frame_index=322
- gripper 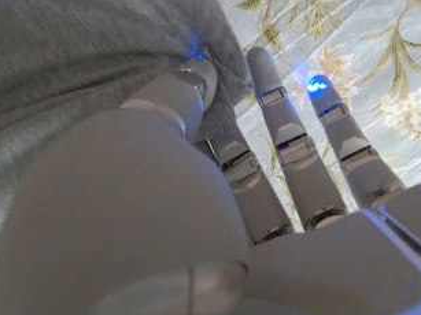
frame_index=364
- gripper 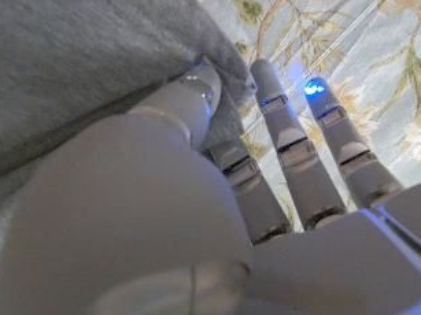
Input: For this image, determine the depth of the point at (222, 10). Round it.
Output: approximately 0.40 m
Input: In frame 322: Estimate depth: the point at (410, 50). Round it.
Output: approximately 0.44 m
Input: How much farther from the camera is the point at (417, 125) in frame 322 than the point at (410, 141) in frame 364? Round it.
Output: 0.07 m
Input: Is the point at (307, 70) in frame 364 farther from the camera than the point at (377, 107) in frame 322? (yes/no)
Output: no
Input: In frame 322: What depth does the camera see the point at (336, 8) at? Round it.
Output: approximately 0.45 m
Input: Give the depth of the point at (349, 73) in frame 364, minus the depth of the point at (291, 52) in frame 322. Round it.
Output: -0.10 m
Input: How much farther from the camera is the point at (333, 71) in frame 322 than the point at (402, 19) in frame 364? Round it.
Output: 0.12 m
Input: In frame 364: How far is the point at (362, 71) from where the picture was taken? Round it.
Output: approximately 0.38 m
